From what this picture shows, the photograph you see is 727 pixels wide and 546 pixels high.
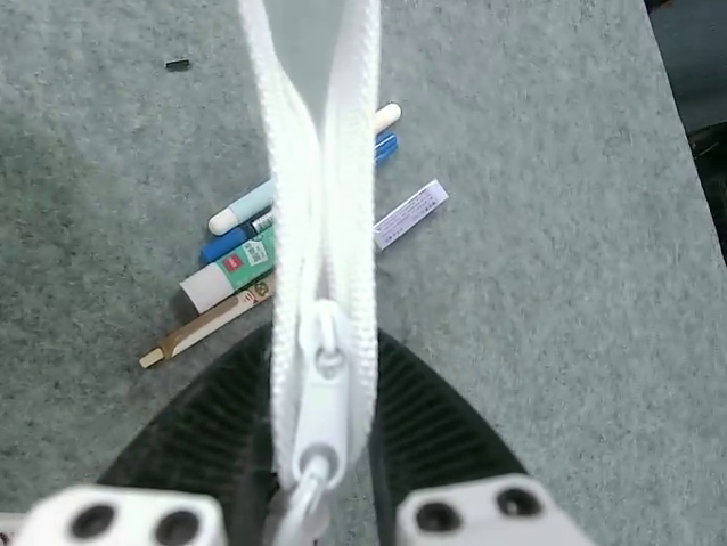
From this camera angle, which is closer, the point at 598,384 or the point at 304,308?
the point at 304,308

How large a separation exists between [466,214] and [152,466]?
0.281m

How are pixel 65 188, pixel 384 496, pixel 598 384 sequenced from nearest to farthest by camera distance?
pixel 384 496 < pixel 65 188 < pixel 598 384

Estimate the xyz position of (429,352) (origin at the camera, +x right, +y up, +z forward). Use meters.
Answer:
(0.041, -0.050, 0.324)

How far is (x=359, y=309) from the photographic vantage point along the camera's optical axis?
0.108 metres

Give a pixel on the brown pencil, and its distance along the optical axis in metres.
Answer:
(205, 324), 0.282 metres

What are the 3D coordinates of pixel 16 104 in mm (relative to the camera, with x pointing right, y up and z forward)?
(-172, 84, 257)

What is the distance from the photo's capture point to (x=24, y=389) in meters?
0.254

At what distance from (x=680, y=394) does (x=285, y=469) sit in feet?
1.286

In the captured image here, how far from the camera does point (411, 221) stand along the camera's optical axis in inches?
12.70

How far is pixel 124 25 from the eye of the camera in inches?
10.77

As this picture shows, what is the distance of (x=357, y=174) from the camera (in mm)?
108

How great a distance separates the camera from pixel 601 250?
0.370m

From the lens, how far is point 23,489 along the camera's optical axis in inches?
9.91

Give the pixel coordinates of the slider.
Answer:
(331, 319)

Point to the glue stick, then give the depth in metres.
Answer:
[228,274], 0.287 metres

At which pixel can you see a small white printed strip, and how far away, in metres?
(409,214), 0.323 metres

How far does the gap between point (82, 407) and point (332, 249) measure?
0.705 ft

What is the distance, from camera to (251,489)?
87mm

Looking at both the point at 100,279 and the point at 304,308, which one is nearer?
the point at 304,308

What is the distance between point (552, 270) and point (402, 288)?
114 millimetres
